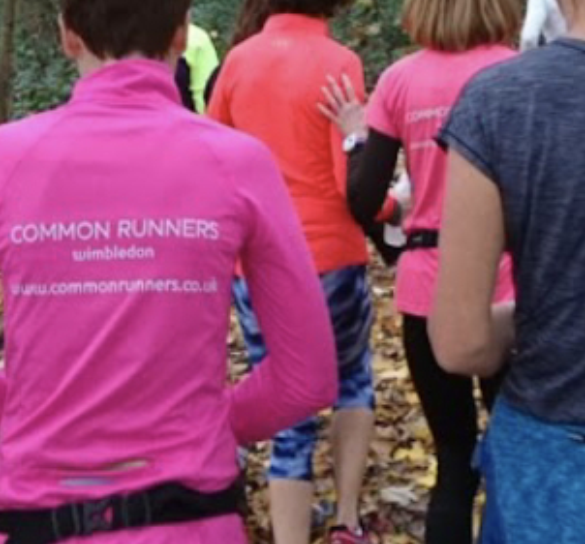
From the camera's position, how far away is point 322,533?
460 cm

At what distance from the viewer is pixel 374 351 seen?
263 inches

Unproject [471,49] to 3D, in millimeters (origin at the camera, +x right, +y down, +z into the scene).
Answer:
(443, -548, 2962)

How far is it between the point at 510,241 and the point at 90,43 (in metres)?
0.77

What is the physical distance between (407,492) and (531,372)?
3.22 metres

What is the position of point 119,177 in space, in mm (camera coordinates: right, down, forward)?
(-262, -143, 1848)

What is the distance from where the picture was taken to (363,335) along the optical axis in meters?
3.72

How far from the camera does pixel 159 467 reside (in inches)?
73.0

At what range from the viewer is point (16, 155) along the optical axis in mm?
1878

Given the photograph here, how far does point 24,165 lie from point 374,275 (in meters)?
6.52

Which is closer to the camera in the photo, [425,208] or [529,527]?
[529,527]

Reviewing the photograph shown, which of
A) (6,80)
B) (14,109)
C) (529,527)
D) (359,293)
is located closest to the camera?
(529,527)

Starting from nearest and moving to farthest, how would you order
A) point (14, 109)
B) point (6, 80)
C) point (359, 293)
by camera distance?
point (359, 293) → point (6, 80) → point (14, 109)

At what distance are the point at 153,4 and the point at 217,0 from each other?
59.9 feet

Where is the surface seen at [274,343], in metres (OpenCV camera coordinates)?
(-0.03, 0.12, 2.07)

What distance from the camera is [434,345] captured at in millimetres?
1879

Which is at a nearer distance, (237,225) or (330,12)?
(237,225)

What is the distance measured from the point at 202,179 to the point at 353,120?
1.50 m

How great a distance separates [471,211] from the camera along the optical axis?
5.66 ft

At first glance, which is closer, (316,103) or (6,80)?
(316,103)

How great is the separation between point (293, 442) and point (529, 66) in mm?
2068

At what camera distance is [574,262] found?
5.58ft

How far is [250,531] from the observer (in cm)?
472
